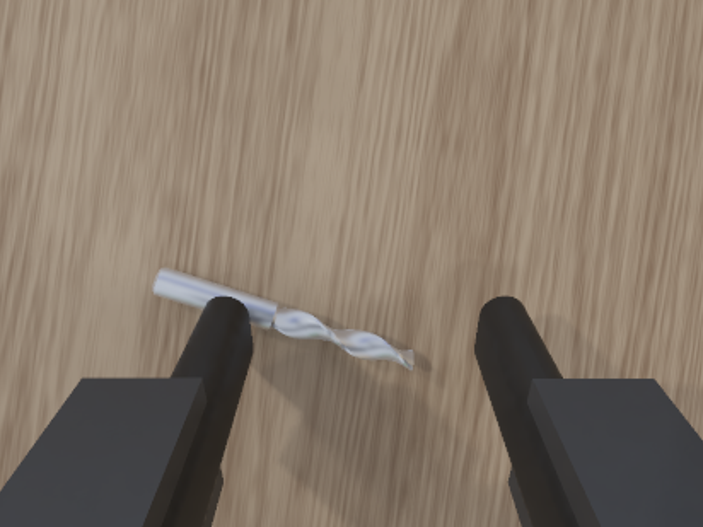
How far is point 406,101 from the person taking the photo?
0.132 m

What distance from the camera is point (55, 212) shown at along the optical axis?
121 millimetres

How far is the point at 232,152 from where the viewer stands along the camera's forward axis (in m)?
0.126

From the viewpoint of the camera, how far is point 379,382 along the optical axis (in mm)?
131

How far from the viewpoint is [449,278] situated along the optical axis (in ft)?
0.438

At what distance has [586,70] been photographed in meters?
0.138

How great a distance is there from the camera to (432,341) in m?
0.133

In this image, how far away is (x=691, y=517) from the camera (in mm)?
59

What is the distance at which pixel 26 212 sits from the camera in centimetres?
12.0
